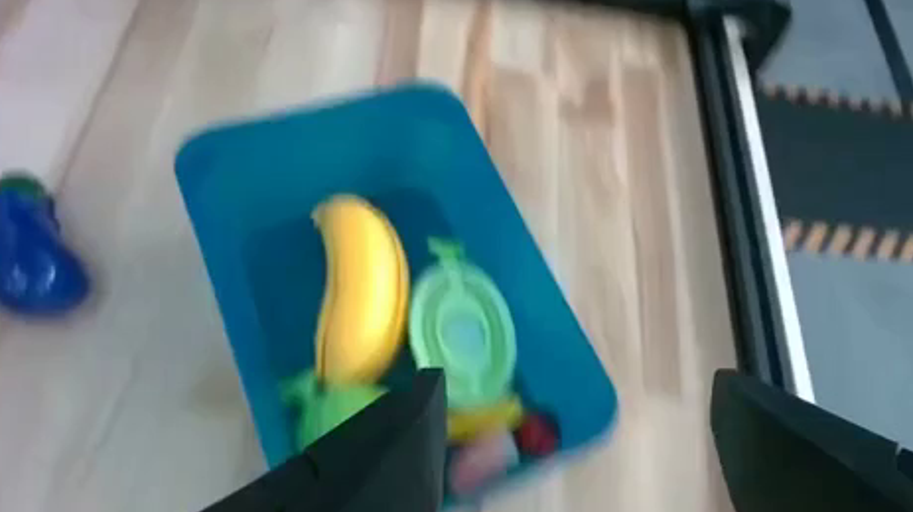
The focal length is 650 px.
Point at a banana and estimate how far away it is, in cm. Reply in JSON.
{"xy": [361, 329], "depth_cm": 28.4}
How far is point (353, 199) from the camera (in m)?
0.339
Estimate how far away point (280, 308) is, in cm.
30.9
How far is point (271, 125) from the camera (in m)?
0.280
